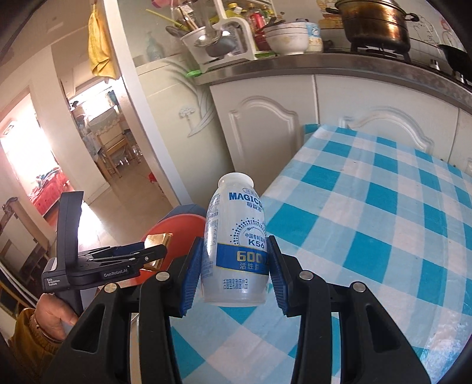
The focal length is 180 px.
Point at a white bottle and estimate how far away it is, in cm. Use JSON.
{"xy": [235, 267], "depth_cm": 9.4}
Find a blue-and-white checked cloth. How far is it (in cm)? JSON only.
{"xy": [371, 209], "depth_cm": 21.1}
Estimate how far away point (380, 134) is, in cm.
34.0
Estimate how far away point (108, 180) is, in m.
2.189
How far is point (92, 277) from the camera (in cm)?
12.2
